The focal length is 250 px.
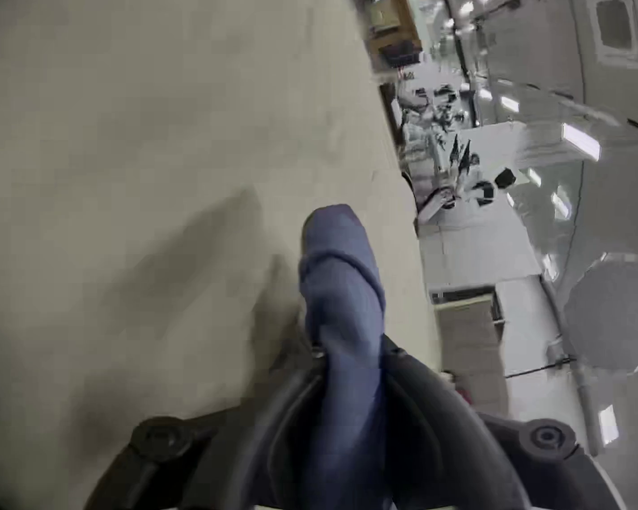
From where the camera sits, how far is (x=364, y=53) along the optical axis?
74.6 centimetres

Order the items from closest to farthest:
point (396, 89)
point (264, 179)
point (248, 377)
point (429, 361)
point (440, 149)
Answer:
point (248, 377), point (264, 179), point (429, 361), point (396, 89), point (440, 149)

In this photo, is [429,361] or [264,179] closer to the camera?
[264,179]

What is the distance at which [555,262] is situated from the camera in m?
5.919

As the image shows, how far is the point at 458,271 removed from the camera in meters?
2.856

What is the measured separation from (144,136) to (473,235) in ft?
12.018

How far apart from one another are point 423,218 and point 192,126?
2850 mm

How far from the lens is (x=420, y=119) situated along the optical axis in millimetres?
4118

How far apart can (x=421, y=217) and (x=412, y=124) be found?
272.1cm

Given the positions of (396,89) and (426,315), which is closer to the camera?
(426,315)

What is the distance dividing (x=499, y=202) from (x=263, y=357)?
13.642ft

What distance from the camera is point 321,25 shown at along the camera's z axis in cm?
31.5

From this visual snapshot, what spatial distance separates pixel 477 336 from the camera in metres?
1.160

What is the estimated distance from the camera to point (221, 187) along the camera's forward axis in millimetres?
133

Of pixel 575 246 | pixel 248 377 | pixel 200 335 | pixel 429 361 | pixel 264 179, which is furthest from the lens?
pixel 575 246

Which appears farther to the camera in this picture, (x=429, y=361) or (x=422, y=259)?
(x=422, y=259)

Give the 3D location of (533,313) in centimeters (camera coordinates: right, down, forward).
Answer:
(590.4, 185.7, 532.1)

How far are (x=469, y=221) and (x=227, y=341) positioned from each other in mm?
3837

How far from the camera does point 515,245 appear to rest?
2.602 m

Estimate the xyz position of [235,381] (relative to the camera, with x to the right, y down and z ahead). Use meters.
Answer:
(-0.046, 0.068, 0.123)

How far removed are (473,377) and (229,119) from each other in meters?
1.361

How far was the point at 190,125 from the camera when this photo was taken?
0.369ft

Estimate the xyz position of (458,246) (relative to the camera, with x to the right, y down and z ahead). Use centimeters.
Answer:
(186.1, -7.7, 305.6)
